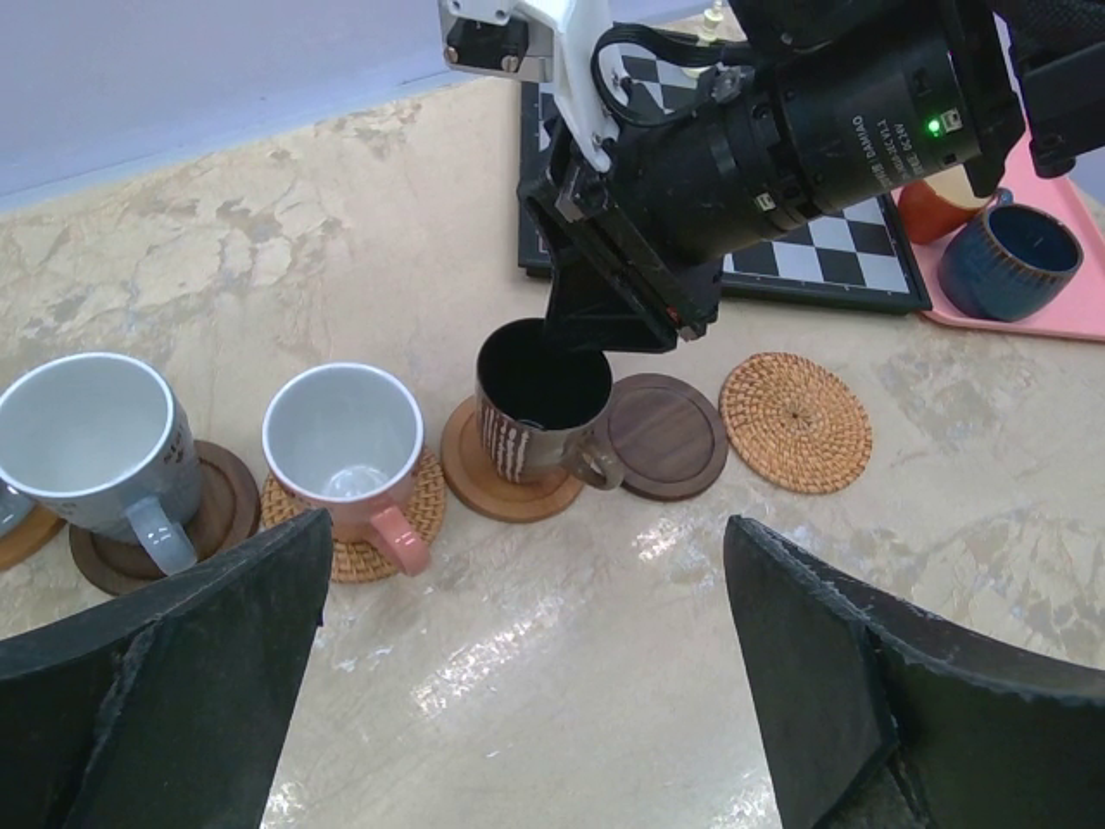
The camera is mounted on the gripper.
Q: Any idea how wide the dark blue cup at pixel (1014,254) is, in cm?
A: 9.6 centimeters
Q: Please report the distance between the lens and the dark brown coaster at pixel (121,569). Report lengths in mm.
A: 332 millimeters
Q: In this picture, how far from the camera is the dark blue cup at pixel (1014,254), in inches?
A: 20.7 inches
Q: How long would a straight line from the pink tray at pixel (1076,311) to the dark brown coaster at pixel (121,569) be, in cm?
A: 70.9 centimeters
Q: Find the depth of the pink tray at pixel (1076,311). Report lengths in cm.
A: 55.9 centimeters
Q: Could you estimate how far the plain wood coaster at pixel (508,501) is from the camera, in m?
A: 0.385 meters
